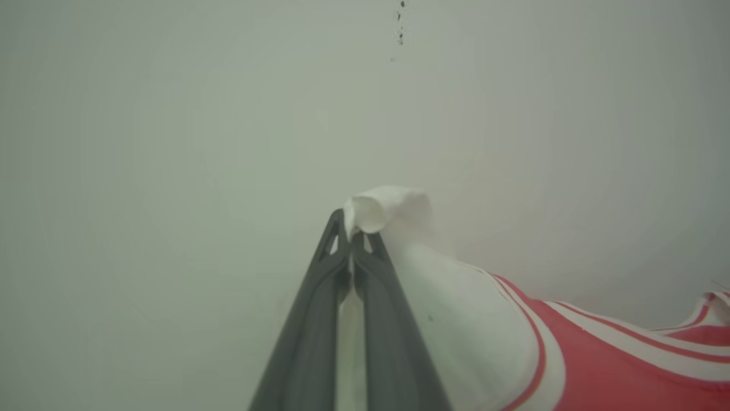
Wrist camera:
> If I'm looking through this camera, how far away is the pale wall at (170, 113) (centimeters)? Roughly is fine.
It's about 36cm away.
> How much is the distance from the surface at (126, 248) to the pale wall at (170, 113) (centimeters)? Roughly is fine.
My estimate is 19cm.
> Please report the distance between the lens and the surface at (89, 56). Answer in centimeters. Roughly is fine.
Roughly 35cm.
> Give me the depth of the surface at (434, 56). Answer in centimeters. Roughly is fine.
Somewhere near 42cm.
> Compare the depth of the surface at (126, 248) and the surface at (502, 24); which is closer to the camera?
The surface at (126, 248), I think.
> Tell me the distance from the camera to the surface at (290, 182). Answer in centimeters. Roughly is fine.
Maybe 40cm.
> Based on this photo, what's the distance between the surface at (290, 182) and the surface at (89, 56) (centimeters)? Roughly is fine.
Approximately 31cm.
> Would you say the surface at (433, 127) sits under 20cm away from the camera? Write 1 for yes and 0 for no.
0
